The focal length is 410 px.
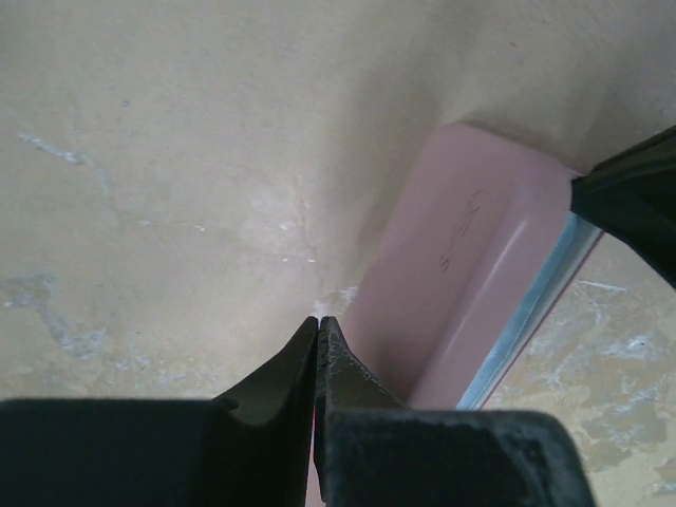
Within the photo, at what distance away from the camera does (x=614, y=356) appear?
0.199 m

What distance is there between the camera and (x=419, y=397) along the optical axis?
0.133 metres

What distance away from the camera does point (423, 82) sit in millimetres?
157

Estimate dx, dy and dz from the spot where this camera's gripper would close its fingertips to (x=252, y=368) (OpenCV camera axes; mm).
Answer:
(-40, 35, 72)

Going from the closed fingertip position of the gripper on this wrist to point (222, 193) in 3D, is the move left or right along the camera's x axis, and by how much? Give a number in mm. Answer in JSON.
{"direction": "left", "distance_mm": 46}

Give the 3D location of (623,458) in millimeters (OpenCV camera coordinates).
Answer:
(155, 112, 225)

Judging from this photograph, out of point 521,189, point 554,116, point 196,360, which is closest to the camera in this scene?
point 521,189

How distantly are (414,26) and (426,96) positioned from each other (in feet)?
0.082

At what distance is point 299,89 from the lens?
0.162 meters

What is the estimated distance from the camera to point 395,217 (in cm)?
17.3

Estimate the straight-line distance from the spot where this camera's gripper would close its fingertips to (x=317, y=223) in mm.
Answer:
54

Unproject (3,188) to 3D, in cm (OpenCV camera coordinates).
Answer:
(-15.9, -3.2, 19.1)

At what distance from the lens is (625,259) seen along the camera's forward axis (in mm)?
179

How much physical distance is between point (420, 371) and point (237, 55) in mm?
136

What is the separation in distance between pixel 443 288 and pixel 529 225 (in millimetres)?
32

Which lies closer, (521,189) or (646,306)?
(521,189)

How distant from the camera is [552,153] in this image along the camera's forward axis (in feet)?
0.537

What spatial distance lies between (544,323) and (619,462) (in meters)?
0.105

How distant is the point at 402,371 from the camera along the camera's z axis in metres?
0.138

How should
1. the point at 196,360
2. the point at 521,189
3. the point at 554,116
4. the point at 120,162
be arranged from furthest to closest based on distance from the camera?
1. the point at 196,360
2. the point at 120,162
3. the point at 554,116
4. the point at 521,189

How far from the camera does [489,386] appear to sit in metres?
0.206

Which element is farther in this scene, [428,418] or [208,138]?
[208,138]

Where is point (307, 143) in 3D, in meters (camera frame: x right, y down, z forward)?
(-0.015, -0.047, 0.170)

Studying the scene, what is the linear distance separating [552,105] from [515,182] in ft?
0.223

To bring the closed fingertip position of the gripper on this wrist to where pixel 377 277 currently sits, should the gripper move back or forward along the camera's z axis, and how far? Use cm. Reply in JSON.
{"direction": "forward", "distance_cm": 1.9}

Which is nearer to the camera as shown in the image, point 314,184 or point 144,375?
point 314,184
